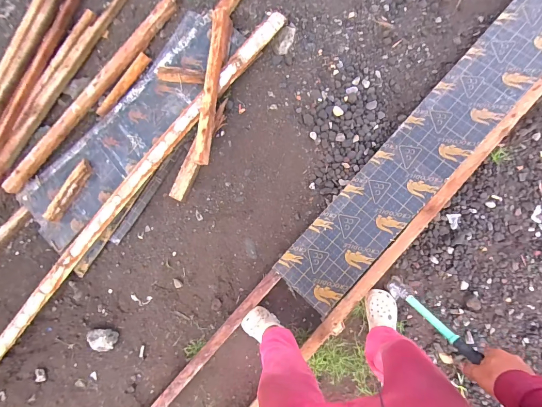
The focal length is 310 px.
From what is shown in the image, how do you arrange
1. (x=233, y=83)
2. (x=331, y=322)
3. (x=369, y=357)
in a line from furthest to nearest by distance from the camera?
1. (x=233, y=83)
2. (x=331, y=322)
3. (x=369, y=357)

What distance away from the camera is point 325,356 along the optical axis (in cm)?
114.3

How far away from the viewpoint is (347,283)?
110.0 cm

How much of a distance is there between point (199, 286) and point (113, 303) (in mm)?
380

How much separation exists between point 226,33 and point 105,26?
1.933ft

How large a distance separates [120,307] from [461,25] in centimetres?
176.3

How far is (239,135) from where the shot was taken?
1.232 meters

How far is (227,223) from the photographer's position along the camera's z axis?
1222mm

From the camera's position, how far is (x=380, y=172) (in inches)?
44.46

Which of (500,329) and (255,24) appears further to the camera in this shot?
(255,24)

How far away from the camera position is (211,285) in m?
1.239

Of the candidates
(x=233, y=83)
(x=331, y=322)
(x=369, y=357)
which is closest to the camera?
(x=369, y=357)

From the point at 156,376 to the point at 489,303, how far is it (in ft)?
4.189

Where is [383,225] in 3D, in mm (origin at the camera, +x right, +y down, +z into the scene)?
(408, 79, 1108)

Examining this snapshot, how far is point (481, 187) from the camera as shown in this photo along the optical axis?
111.5 centimetres

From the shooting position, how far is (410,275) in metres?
1.127

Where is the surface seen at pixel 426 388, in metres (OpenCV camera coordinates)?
(0.291, 0.347, 0.576)

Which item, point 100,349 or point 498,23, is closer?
point 498,23

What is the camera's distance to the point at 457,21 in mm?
1174

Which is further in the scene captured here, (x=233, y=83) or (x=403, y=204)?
(x=233, y=83)

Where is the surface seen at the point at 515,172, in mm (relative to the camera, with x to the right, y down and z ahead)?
(883, -111, 1108)

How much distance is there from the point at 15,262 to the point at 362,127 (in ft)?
5.190

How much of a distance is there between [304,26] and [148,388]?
1.577 metres
